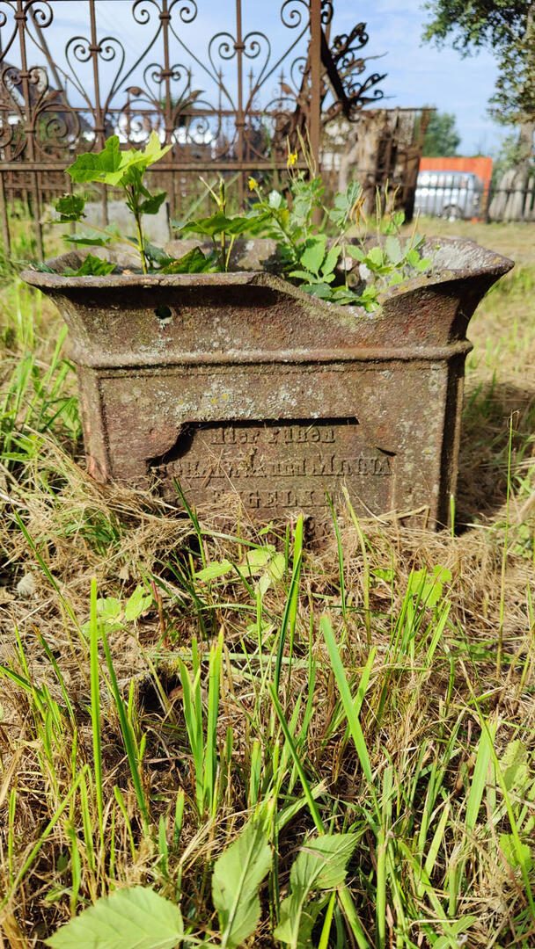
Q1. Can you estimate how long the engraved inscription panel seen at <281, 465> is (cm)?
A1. 27.2

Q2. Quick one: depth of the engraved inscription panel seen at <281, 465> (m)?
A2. 1.089

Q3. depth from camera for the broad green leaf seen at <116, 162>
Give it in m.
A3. 0.974

